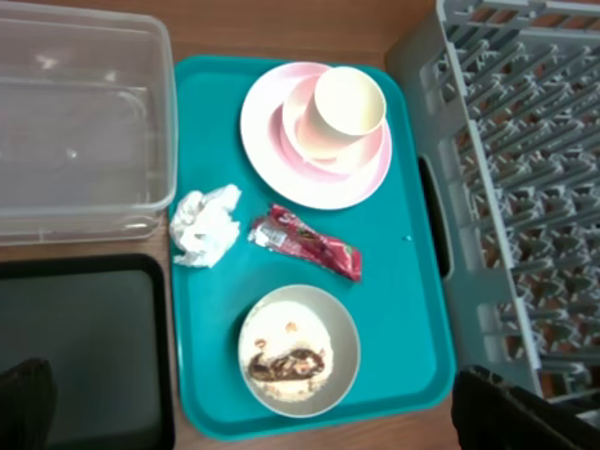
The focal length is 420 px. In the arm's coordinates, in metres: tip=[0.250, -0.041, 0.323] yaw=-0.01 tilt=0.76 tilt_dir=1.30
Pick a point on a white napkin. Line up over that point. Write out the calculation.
White napkin: pixel (204, 230)
Spot straight below the gripper: (171, 356)
Offset right in the image ≈ 0.019 m
Offset up in the image ≈ 0.111 m
Image right, in the arm's axes = (cos(yaw), sin(yaw)) = (cos(-0.01), sin(-0.01)) = (1.000, -0.010)
Image up, in the arm's axes = (-sin(yaw), cos(yaw)) = (0.010, 1.000)
Move = offset right × image right + offset up × image up = 0.019 × (1.000, -0.010) + 0.111 × (0.010, 1.000) = (0.020, 0.111) m
Goal = tip + move = (0.250, -0.041) + (0.020, 0.111) = (0.270, 0.070) m
Distance to move = √(0.020² + 0.111²) = 0.113 m
Lined up already (within 0.02 m)? 0.113 ≥ 0.02, so no
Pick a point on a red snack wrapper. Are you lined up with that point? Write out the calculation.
Red snack wrapper: pixel (282, 233)
Spot straight below the gripper: (171, 356)
Offset right in the image ≈ 0.108 m
Offset up in the image ≈ 0.129 m
Image right, in the arm's axes = (cos(yaw), sin(yaw)) = (cos(-0.01), sin(-0.01)) = (1.000, -0.010)
Image up, in the arm's axes = (-sin(yaw), cos(yaw)) = (0.010, 1.000)
Move = offset right × image right + offset up × image up = 0.108 × (1.000, -0.010) + 0.129 × (0.010, 1.000) = (0.109, 0.128) m
Goal = tip + move = (0.250, -0.041) + (0.109, 0.128) = (0.359, 0.087) m
Distance to move = √(0.109² + 0.128²) = 0.168 m
Lined up (within 0.02 m)? 0.168 ≥ 0.02, so no
